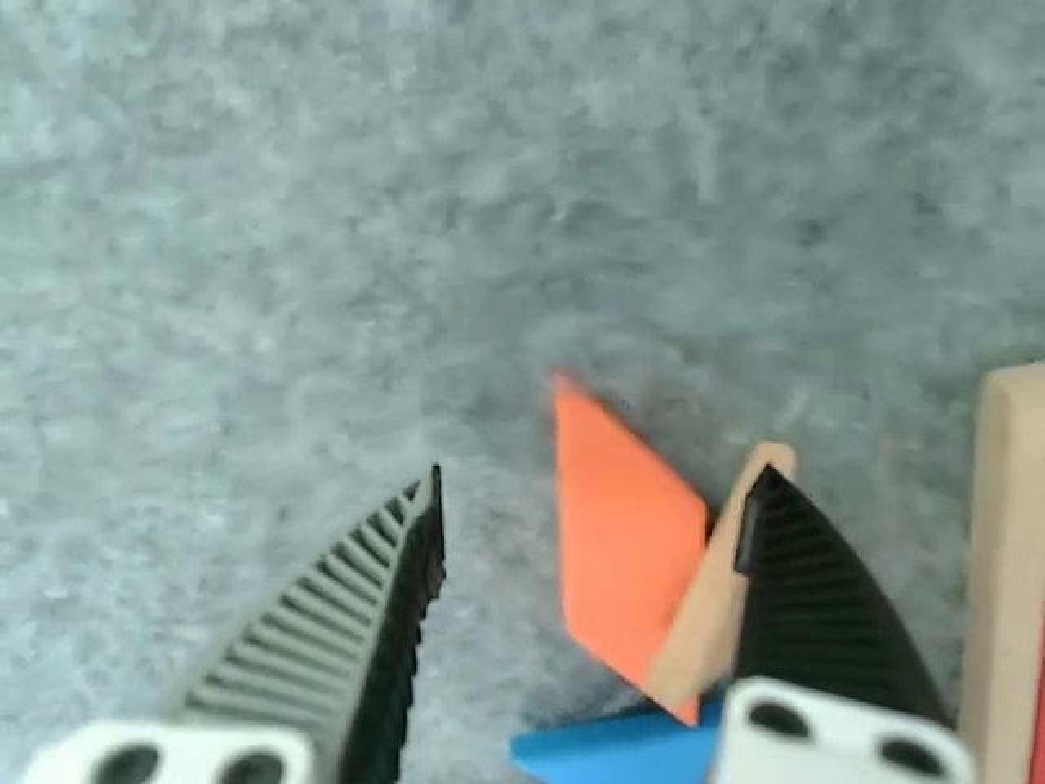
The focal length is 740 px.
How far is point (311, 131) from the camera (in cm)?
11.5
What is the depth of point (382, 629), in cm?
8.9
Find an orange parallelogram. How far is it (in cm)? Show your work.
Location: (632, 521)
Edge pixels: (630, 431), (637, 686)
Apparent size = sqrt((637 - 630)^2 + (686 - 431)^2) = 255 px
Actual size ≈ 4.8 cm
Depth = focal length * actual size / apparent size = 740 * 4.8 / 255 = 13.9 cm
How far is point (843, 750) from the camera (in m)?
0.07
